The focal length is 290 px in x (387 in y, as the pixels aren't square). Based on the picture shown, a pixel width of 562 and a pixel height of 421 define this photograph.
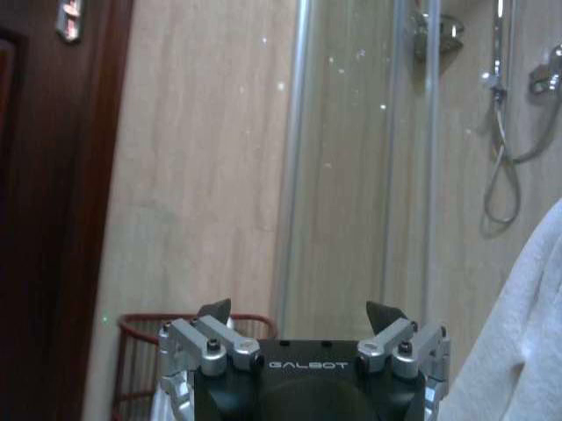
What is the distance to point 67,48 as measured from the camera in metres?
0.69

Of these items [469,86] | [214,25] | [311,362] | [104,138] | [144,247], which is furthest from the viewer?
[469,86]

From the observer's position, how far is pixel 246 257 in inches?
34.55

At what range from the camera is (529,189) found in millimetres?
1145

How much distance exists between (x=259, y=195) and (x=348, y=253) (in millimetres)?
317

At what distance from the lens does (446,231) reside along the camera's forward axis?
137.5 centimetres

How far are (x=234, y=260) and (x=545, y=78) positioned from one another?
1.32m

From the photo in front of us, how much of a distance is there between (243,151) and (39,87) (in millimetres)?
499

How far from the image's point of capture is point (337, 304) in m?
0.76

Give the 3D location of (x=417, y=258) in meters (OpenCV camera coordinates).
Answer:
(0.290, 0.081, 0.632)

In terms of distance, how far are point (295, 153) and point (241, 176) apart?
19.8cm

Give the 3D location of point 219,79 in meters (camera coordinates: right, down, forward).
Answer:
(-0.197, -0.285, 0.830)

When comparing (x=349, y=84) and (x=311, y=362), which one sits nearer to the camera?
(x=311, y=362)

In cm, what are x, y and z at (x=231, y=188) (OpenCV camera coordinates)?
(-16.4, -4.9, 84.9)

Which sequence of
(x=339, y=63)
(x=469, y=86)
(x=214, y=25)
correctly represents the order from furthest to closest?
(x=469, y=86) > (x=339, y=63) > (x=214, y=25)

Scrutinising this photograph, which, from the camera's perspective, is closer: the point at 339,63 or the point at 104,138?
the point at 104,138

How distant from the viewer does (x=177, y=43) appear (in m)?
0.76

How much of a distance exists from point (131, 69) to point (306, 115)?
20.77 inches

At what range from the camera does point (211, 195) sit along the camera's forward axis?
810mm

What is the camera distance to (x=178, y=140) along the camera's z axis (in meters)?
0.76

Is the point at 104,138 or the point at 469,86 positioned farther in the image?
the point at 469,86

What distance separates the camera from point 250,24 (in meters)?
0.90

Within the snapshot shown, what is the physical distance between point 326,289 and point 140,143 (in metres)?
0.56
